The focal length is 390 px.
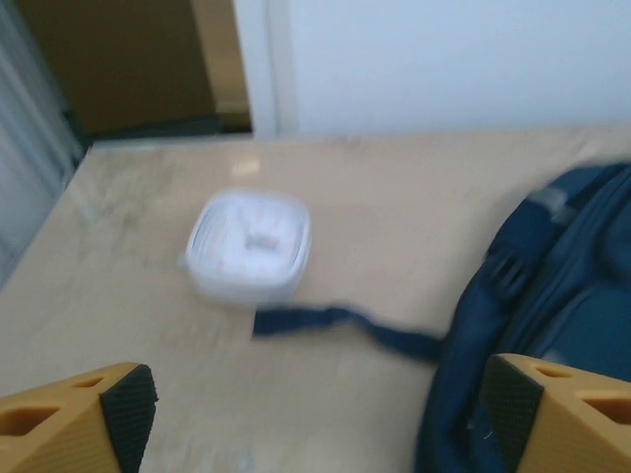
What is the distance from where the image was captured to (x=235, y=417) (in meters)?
0.25

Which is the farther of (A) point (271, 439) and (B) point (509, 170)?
(B) point (509, 170)

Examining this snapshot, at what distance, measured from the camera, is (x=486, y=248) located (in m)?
0.35

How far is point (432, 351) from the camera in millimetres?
276

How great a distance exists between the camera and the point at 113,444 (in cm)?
7.7

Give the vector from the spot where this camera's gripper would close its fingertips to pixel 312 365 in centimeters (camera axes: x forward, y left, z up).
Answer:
(18.3, 0.2, -5.7)

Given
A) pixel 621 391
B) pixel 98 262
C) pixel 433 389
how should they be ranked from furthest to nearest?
pixel 98 262 > pixel 433 389 > pixel 621 391

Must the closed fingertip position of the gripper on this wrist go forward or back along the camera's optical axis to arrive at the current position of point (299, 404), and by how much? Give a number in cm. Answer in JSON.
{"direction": "forward", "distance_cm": 16.5}

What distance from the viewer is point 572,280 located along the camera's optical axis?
0.25 metres

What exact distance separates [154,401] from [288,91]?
0.49 m

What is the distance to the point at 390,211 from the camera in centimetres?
38.3

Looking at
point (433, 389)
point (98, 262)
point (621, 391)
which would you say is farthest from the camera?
point (98, 262)

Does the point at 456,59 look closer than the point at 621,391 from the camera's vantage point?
No

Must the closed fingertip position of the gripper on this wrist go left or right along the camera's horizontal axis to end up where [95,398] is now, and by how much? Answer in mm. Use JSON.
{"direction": "left", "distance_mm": 43}

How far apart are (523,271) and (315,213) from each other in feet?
0.63

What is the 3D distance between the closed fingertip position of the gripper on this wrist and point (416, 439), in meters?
0.18

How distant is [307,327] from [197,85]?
1.345ft

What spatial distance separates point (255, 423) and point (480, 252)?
9.21 inches

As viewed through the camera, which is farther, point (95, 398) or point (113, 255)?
point (113, 255)

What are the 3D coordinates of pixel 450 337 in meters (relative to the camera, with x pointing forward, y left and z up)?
(0.247, -0.089, -0.065)

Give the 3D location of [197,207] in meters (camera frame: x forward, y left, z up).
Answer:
(0.399, 0.118, 0.030)

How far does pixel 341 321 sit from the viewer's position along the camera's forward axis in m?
0.30

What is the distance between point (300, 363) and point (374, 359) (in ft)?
0.17

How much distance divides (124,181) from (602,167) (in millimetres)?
474

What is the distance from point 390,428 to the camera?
0.24 m

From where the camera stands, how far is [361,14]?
17.88 inches

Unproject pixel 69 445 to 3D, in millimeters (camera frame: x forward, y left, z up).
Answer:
(64, 40, -35)
